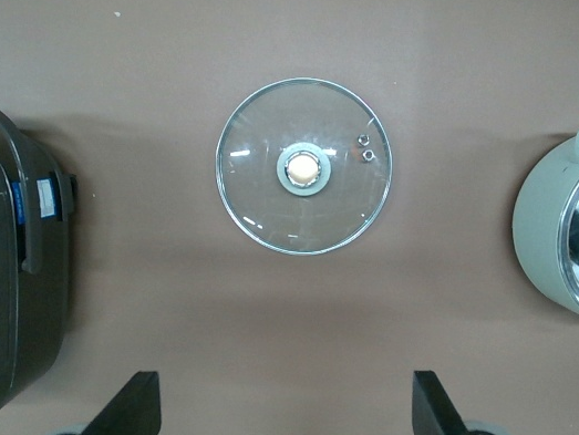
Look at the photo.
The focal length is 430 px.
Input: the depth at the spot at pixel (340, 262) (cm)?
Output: 60.2 cm.
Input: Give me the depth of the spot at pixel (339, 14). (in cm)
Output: The camera is 55.8 cm from the spot at pixel (339, 14).
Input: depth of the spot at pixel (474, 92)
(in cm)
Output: It's about 56.2 cm away.
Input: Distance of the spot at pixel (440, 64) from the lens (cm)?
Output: 55.9 cm.
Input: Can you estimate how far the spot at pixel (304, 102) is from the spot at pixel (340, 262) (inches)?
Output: Looks like 8.9 in.
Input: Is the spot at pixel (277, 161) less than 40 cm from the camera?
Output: No
